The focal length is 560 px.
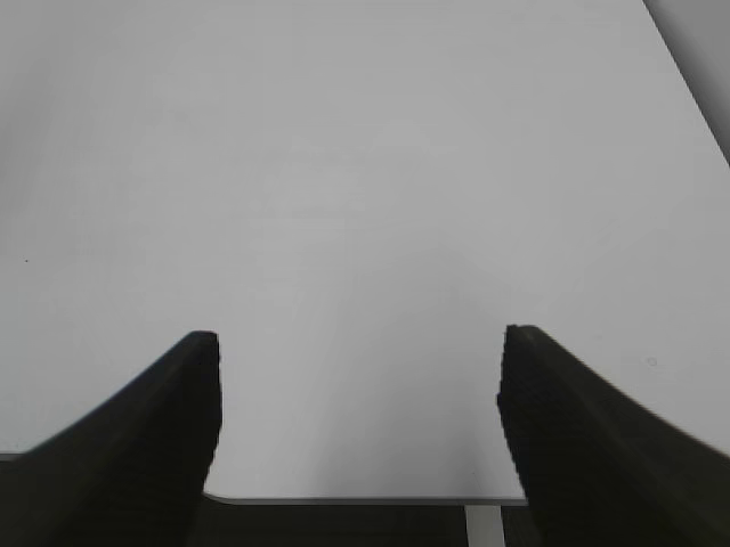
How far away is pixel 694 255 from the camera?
0.417 metres

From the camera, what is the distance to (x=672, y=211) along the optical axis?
1.447 feet

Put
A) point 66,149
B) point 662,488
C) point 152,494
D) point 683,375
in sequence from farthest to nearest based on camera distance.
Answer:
point 66,149, point 683,375, point 152,494, point 662,488

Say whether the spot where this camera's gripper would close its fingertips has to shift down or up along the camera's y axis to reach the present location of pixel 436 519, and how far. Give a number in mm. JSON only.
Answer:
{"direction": "down", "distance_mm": 124}

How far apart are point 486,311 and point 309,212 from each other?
154mm

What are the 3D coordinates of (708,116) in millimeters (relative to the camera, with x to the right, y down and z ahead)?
(319, -127, 528)

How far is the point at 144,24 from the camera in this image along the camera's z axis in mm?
571

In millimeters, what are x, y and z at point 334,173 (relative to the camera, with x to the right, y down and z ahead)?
(-27, -65, 458)

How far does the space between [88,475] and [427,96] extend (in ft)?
1.596

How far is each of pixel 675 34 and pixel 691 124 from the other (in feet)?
0.499

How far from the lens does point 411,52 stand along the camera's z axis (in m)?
0.553

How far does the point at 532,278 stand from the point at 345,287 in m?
0.134

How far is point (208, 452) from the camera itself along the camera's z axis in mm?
112

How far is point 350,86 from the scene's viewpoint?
52.3 cm

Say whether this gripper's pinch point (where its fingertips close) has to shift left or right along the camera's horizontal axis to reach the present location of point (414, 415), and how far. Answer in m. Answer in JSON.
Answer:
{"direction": "right", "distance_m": 0.030}

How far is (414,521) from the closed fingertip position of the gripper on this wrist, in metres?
0.232

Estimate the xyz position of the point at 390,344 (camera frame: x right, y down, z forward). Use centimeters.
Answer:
(1.5, 6.1, 37.0)

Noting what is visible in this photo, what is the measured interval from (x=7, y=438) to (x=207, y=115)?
11.47 inches

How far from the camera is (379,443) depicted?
333mm

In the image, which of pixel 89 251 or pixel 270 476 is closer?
pixel 270 476

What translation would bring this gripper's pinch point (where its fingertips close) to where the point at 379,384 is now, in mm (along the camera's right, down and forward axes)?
(9, 58, 233)

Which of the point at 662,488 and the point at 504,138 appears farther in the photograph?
the point at 504,138

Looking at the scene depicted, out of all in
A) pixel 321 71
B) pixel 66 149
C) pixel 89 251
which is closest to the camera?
pixel 89 251

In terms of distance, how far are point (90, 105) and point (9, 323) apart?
0.712 ft

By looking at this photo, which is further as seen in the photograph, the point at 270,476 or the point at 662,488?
the point at 270,476

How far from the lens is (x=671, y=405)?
0.350 meters

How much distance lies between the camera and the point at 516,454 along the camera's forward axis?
11.3 cm
